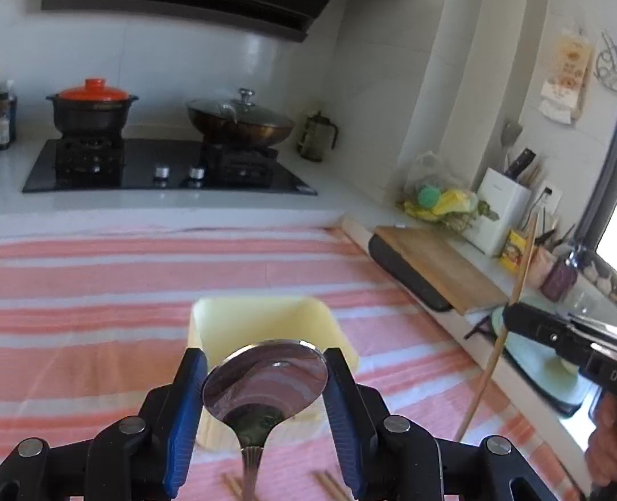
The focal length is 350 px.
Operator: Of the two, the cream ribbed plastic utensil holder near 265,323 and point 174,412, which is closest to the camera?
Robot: point 174,412
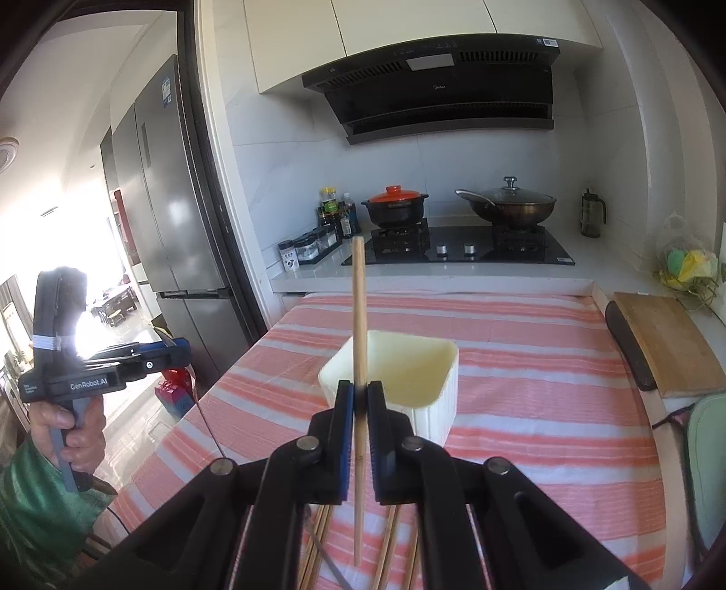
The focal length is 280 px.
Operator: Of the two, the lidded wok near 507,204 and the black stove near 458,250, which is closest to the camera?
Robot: lidded wok
